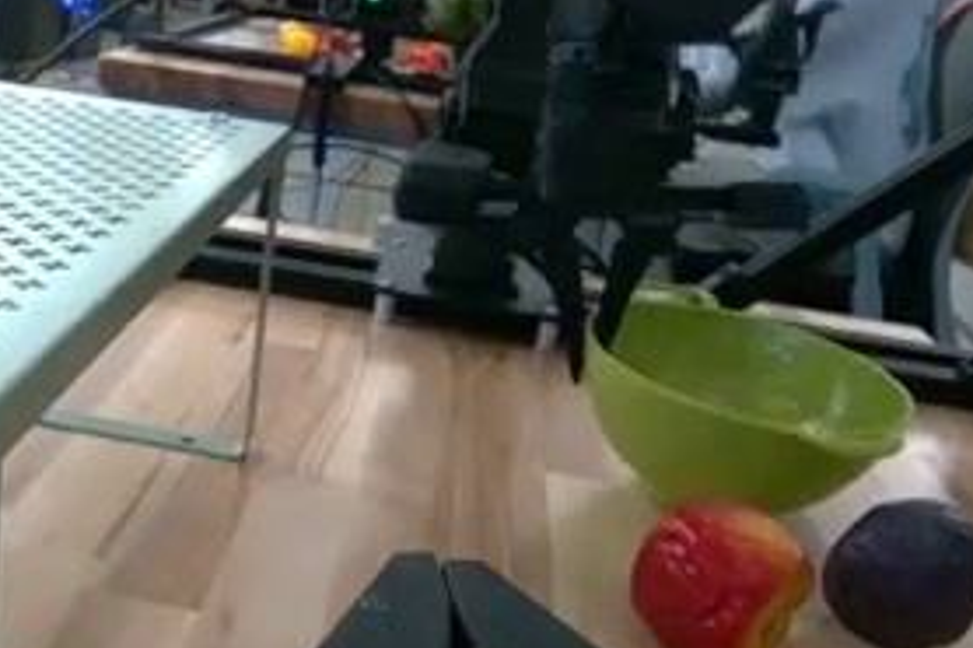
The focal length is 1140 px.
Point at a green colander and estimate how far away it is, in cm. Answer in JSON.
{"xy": [708, 425], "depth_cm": 47.8}
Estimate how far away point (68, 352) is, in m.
0.23
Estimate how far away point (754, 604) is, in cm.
39.5
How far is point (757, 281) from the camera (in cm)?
69.0
